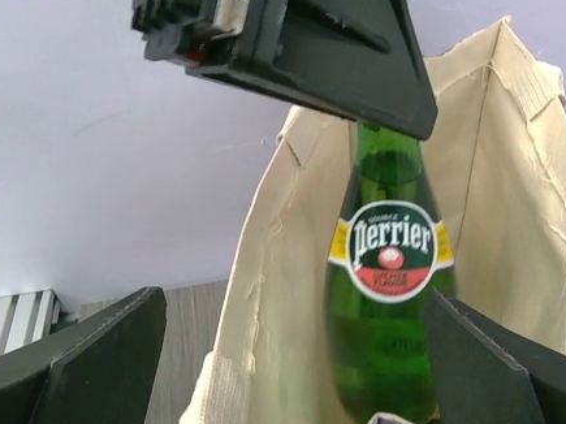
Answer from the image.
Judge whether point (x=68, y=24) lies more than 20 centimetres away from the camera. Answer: Yes
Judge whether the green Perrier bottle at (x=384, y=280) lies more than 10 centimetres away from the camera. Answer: Yes
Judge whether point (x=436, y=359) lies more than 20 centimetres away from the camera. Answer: No
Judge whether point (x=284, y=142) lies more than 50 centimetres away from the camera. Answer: No
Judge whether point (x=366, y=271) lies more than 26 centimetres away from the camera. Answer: No
